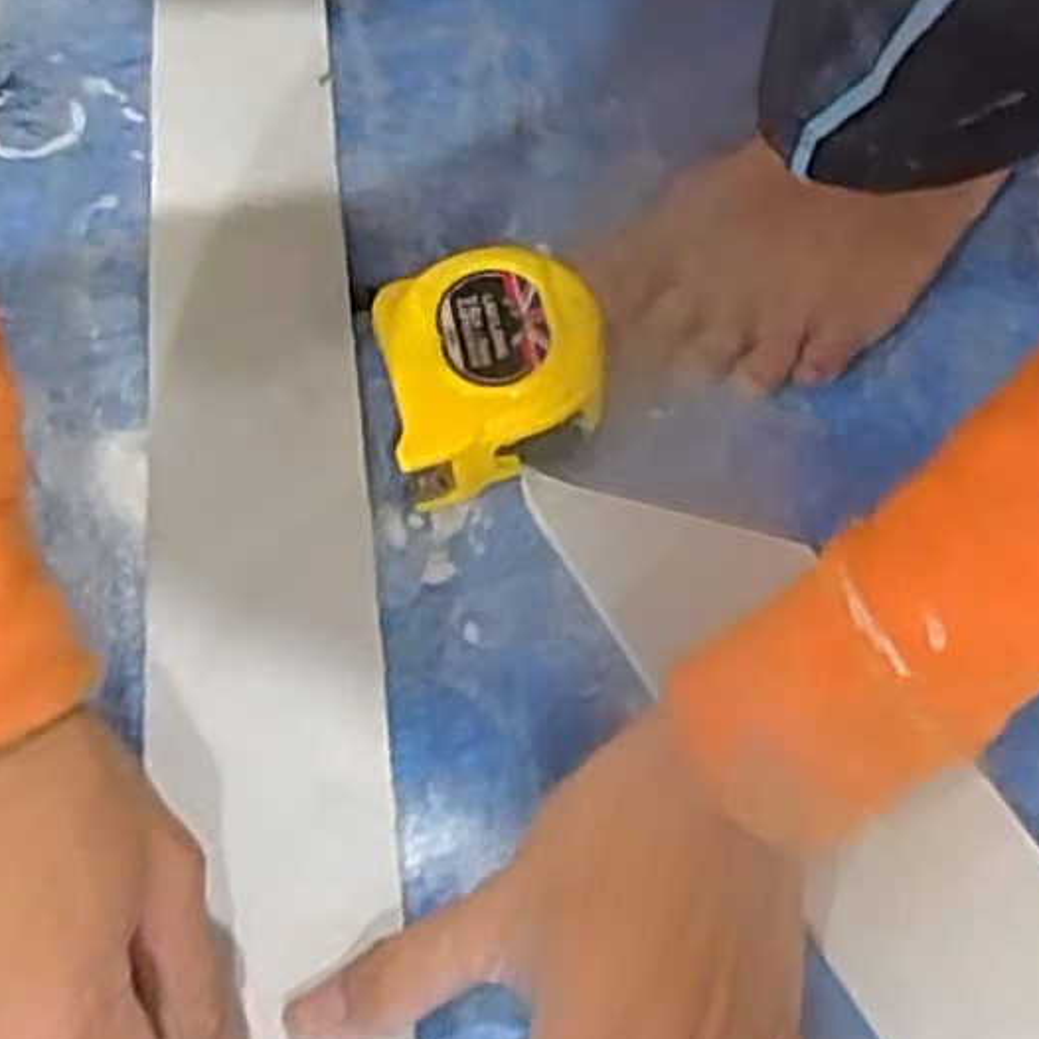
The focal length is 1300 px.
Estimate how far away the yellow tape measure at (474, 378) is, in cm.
45.3
